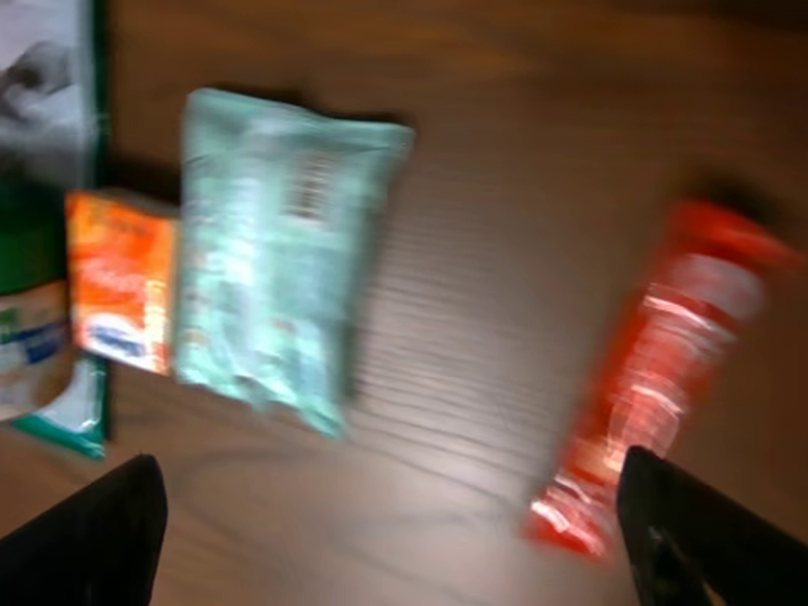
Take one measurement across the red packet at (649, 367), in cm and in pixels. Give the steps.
Real size ≈ 14.7 cm
Edges: (538, 538), (746, 219)
Size in the image = √((746 − 538)² + (538 − 219)²) = 381 px
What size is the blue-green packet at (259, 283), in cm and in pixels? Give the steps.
Real size ≈ 12.9 cm
Edges: (232, 396), (302, 110)
Size in the image = √((302 − 232)² + (396 − 110)²) = 294 px
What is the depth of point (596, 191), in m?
0.196
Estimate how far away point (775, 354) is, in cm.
19.5
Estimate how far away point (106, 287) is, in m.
0.237
